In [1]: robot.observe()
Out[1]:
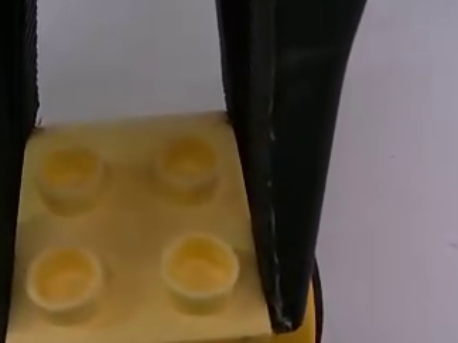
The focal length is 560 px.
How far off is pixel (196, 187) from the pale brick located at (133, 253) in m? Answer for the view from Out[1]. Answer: 0.014 meters
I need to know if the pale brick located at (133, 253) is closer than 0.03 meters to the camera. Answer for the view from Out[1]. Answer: no
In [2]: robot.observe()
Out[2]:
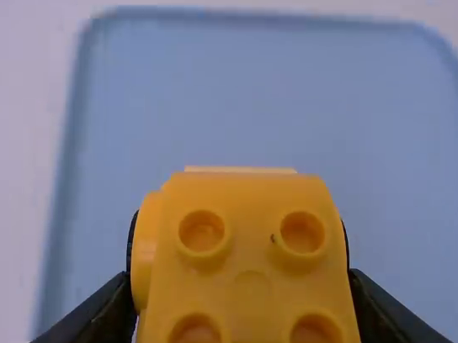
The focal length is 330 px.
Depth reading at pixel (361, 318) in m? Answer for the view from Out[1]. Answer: 0.121 meters
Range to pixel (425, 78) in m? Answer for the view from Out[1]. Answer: 0.166 meters
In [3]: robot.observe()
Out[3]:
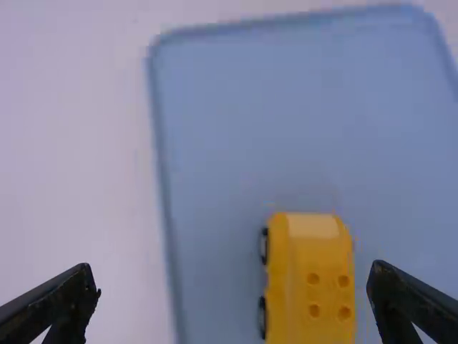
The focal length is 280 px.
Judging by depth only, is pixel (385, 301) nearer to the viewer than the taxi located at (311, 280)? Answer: yes
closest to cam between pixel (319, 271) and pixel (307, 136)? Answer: pixel (319, 271)
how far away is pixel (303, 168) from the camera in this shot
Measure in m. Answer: 0.236 meters
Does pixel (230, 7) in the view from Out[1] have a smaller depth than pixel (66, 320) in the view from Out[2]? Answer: no
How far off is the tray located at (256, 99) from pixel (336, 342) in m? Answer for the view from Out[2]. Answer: 0.174 meters
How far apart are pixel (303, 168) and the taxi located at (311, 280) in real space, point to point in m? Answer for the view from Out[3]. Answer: 0.100 meters
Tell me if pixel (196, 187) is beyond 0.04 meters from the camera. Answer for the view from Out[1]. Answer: yes
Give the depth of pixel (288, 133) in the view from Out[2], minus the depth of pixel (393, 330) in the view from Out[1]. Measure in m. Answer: 0.088 meters
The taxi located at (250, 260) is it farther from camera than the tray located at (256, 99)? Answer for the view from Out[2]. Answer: no
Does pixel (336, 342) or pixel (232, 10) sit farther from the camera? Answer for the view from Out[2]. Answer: pixel (232, 10)
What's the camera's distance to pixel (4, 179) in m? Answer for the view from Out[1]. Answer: 0.072 meters
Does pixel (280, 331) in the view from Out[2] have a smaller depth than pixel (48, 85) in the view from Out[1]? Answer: yes
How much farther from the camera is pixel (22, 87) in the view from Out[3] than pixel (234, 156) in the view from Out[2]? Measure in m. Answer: 0.058 meters
